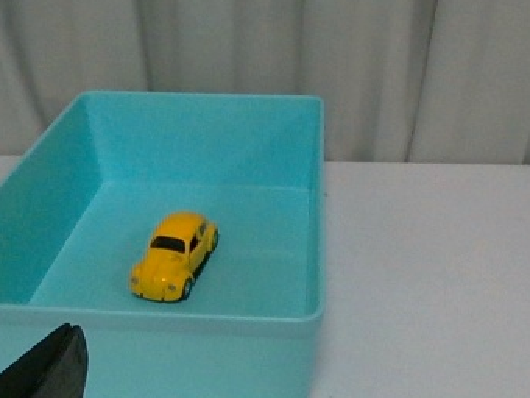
Distance between end-effector fingertips and the yellow beetle toy? -> 38.5 centimeters
